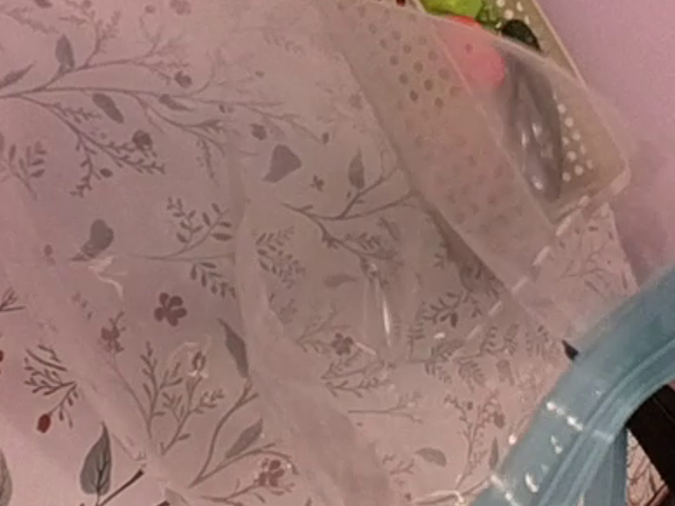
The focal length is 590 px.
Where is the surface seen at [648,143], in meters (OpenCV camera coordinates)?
(0.379, -0.135, 0.650)

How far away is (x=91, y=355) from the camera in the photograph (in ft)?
0.82

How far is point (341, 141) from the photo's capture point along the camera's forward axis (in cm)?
36.9

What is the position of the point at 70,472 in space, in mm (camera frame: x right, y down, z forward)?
(-116, 94, 227)

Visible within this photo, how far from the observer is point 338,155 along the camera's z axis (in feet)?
1.19

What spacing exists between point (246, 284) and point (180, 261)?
0.04 meters

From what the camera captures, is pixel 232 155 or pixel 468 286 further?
pixel 468 286

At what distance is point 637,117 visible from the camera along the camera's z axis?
66.1cm

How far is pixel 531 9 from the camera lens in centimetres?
50.5

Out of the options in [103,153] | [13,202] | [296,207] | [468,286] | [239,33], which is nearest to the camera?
[13,202]

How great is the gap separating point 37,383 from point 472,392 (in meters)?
0.27

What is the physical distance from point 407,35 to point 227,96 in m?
0.15

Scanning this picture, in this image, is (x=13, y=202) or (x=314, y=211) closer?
(x=13, y=202)

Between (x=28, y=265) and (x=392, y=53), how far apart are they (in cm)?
27.6

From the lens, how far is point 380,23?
399 mm

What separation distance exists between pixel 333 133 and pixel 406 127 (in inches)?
2.32

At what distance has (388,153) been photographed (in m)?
0.39

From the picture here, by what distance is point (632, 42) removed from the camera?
651 mm

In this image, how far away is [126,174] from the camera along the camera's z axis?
0.29 meters

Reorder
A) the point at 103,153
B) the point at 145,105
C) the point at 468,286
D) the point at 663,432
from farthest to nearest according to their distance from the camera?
the point at 468,286 > the point at 145,105 > the point at 103,153 > the point at 663,432

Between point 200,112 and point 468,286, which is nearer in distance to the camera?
point 200,112

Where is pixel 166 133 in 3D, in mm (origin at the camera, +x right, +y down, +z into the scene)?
(-93, -65, 308)

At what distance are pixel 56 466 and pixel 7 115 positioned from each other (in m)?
0.17
